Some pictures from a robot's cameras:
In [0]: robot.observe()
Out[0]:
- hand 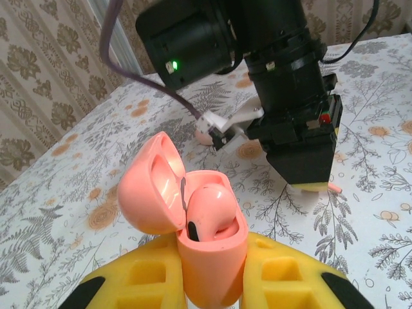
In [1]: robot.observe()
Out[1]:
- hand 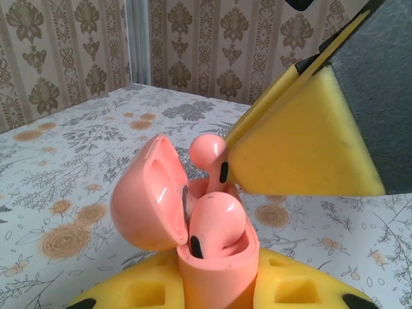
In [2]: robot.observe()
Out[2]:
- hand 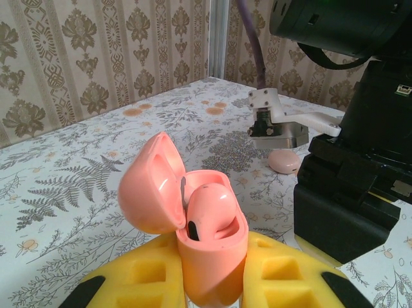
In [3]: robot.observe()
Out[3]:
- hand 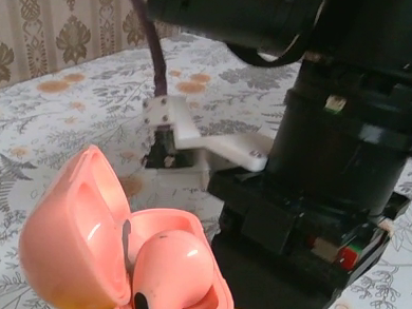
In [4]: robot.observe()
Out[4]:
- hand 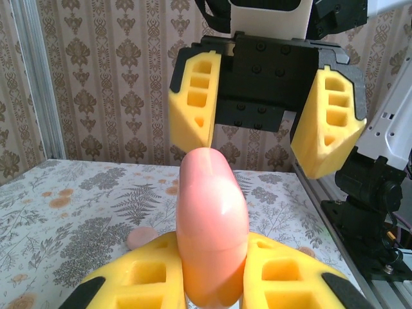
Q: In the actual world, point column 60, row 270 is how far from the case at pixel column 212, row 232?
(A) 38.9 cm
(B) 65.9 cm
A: A
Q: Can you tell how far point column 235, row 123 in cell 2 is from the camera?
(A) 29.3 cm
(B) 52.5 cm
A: B
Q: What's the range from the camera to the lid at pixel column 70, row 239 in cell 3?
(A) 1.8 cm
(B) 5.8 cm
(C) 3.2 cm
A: B
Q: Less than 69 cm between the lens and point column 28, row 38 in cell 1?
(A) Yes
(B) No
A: A
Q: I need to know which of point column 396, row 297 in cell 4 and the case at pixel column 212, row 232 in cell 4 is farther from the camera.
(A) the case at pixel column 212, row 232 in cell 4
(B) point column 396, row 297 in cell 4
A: B
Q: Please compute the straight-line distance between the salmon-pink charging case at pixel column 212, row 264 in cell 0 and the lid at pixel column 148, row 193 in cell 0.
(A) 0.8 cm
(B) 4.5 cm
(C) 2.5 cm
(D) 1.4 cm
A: C
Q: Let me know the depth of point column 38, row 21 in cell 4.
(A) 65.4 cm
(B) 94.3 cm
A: A
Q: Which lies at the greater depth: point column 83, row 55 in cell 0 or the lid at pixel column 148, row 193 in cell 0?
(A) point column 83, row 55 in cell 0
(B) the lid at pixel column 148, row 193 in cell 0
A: A
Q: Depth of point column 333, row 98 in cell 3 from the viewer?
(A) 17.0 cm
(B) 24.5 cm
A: A
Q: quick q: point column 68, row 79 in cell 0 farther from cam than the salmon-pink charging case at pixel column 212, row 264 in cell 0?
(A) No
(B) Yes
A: B
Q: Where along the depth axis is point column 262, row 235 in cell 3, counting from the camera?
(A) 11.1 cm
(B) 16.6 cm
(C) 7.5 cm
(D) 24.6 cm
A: B
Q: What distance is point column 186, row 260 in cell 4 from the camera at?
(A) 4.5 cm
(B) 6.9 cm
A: B
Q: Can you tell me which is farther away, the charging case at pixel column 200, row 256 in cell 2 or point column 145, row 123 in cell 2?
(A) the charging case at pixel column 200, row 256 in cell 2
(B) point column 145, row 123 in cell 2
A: B
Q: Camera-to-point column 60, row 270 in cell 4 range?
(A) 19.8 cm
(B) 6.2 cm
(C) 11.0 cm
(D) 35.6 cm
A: D
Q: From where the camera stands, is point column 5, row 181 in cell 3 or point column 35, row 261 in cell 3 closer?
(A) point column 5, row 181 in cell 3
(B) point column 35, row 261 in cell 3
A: B
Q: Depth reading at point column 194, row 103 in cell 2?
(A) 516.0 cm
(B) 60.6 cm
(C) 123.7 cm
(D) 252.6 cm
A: B
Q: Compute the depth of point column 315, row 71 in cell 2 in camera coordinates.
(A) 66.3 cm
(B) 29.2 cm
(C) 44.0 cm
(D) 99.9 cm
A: A
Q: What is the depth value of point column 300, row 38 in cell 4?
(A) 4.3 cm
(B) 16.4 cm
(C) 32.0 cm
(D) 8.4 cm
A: B
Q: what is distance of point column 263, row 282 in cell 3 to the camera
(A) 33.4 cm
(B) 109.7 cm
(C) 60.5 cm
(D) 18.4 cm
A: D
